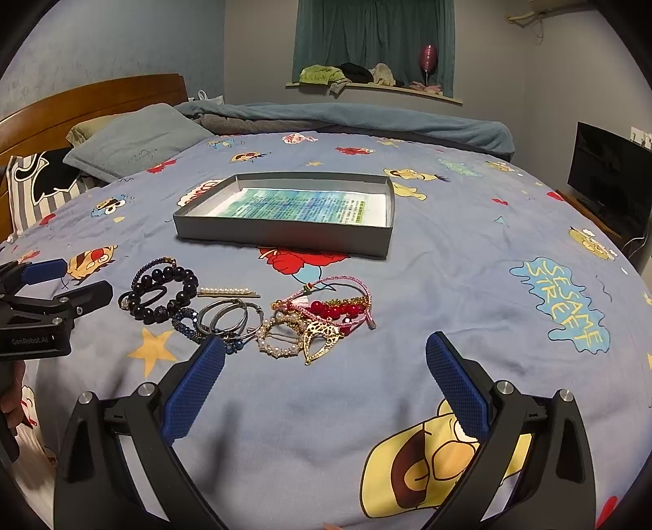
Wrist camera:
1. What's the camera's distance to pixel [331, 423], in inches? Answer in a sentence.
In this image, the depth of pixel [331, 423] is roughly 5.0 in.
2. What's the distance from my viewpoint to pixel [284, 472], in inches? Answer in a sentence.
The distance from the camera to pixel [284, 472] is 4.1 in.
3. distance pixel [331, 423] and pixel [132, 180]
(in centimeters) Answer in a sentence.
The direct distance between pixel [331, 423] and pixel [132, 180] works out to 80.2 cm.
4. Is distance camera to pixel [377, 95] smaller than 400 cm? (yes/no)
Yes.
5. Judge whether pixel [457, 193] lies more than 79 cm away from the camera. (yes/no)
No.
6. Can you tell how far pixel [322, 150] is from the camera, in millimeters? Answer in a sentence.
Pixel [322, 150] appears at a camera distance of 752 mm.
